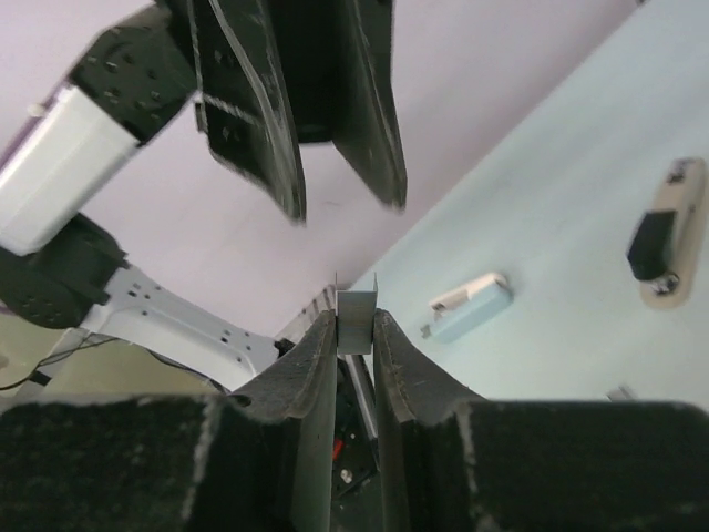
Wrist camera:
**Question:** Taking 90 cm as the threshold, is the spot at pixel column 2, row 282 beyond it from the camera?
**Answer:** Nope.

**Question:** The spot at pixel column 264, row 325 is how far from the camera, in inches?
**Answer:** 34.0 in.

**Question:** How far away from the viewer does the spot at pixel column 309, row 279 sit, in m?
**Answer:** 0.830 m.

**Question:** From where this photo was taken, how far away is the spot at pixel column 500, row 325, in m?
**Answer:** 0.503 m.

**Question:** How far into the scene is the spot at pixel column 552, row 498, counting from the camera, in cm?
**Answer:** 3.0 cm.

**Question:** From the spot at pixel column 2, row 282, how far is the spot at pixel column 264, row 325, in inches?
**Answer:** 20.1 in.

